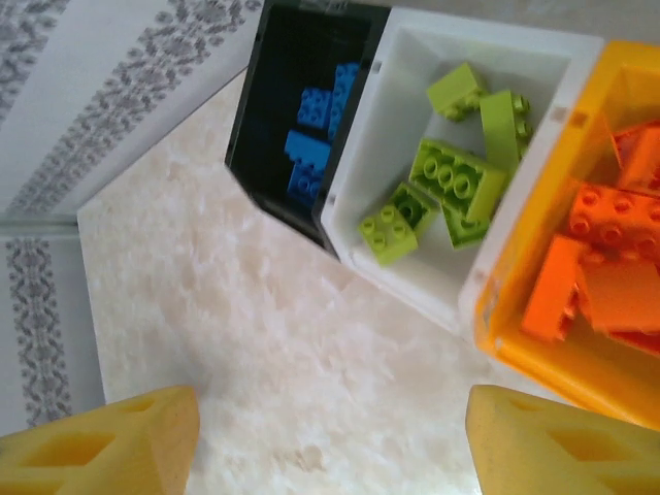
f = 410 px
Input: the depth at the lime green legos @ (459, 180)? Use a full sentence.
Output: The scene depth at the lime green legos @ (459, 180) is 25.3 cm.
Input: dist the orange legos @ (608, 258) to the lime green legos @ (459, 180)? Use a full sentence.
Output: In the real scene, the orange legos @ (608, 258) and the lime green legos @ (459, 180) are separated by 9.2 cm, point to point.
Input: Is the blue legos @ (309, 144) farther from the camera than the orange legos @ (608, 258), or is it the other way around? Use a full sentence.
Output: Ranking the blue legos @ (309, 144) and the orange legos @ (608, 258) by depth, the farther comes out as the blue legos.
